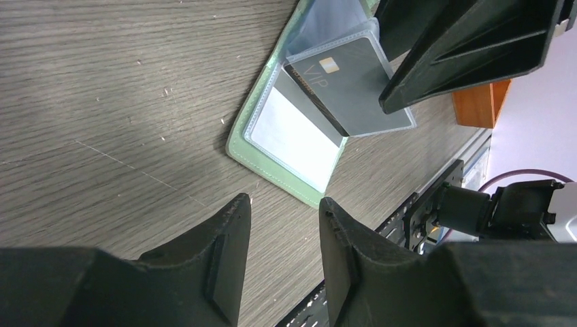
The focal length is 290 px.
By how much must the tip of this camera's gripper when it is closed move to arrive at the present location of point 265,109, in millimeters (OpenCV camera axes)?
(-11, -51, 25)

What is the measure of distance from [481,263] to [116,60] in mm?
142

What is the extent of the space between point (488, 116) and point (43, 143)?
48.3 cm

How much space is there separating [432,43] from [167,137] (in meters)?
0.14

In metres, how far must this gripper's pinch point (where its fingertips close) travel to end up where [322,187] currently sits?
0.08

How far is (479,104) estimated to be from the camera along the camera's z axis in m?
0.40

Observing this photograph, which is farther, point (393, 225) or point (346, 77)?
point (393, 225)

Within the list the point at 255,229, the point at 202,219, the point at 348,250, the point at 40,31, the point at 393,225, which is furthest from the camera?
the point at 393,225

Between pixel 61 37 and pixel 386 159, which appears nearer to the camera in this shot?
pixel 61 37

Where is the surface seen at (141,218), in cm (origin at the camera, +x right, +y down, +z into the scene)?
(-7.2, 2.6, 14.4)

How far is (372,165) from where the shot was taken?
0.29 metres

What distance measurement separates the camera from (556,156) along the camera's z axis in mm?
570

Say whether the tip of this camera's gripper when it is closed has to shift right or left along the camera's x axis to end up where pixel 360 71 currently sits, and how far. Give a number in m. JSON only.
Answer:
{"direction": "right", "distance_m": 0.044}

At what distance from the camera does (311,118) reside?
0.20 metres

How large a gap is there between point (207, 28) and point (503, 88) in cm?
46.9

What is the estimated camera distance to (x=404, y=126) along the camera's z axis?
19.8cm

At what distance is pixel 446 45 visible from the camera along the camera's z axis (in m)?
0.14

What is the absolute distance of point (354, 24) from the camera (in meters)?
0.21

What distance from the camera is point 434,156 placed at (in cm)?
41.5

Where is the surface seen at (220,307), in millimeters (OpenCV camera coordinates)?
(-19, 39, 81)

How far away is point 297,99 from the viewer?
0.627 feet

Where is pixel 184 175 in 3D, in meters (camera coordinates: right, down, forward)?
(-0.055, 0.005, 0.155)

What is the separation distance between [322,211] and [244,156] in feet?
0.21

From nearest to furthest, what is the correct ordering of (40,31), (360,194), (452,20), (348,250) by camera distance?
(348,250) < (40,31) < (452,20) < (360,194)

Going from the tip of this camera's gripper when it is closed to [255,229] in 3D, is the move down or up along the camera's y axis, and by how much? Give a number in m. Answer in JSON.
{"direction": "down", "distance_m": 0.026}

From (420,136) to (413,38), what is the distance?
20.1cm

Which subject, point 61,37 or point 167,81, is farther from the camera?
point 167,81
